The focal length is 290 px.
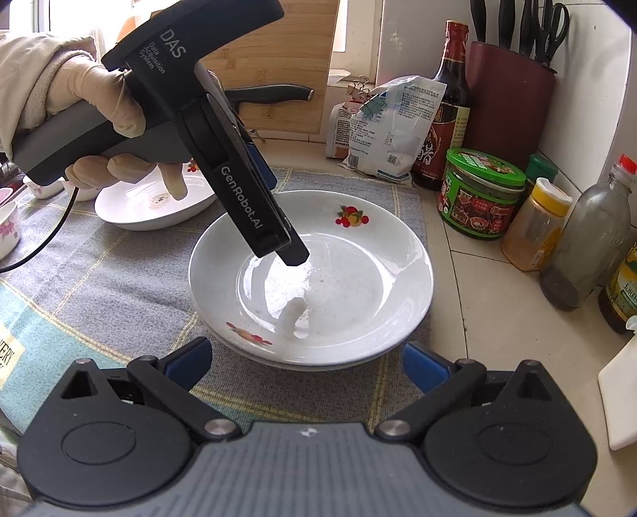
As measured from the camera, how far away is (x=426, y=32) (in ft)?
1.036

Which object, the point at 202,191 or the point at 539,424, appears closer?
the point at 539,424

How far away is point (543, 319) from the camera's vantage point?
8.75 inches

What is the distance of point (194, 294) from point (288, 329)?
0.232 feet

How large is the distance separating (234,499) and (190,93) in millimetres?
135

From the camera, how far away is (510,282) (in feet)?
0.846

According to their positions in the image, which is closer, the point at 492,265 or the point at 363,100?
the point at 492,265

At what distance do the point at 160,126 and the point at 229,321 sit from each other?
0.130m

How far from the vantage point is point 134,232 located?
295 mm

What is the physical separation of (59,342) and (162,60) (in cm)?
23.9

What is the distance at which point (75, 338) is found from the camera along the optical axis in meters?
0.192

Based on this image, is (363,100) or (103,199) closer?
(103,199)

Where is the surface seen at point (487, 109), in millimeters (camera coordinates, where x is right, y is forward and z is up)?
(236, 292, 213)

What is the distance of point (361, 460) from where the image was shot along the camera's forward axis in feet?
0.151

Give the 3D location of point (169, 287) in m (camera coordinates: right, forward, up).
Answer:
(-0.119, 0.236, -0.014)

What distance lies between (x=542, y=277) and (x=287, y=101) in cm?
39.6

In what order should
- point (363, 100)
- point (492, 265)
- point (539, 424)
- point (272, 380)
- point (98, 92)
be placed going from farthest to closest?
1. point (363, 100)
2. point (492, 265)
3. point (272, 380)
4. point (98, 92)
5. point (539, 424)

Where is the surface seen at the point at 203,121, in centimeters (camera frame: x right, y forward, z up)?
(-4.4, 10.8, 6.4)

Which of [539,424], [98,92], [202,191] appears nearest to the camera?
[539,424]

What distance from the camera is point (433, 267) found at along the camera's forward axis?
10.61 inches

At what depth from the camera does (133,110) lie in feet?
0.372

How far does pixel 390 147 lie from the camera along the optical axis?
13.91 inches

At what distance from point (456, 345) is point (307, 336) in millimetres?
117
